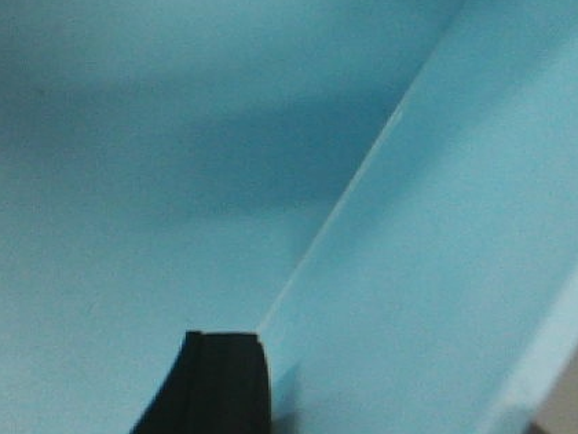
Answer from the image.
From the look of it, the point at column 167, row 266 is 16.0 cm from the camera.
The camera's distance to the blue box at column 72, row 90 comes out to 15.9 cm.
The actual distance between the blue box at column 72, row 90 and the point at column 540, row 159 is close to 11.3 cm.
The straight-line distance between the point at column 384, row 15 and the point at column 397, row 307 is 9.0 cm.
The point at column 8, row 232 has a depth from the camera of 15.8 cm.
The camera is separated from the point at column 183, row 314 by 16.0 cm.
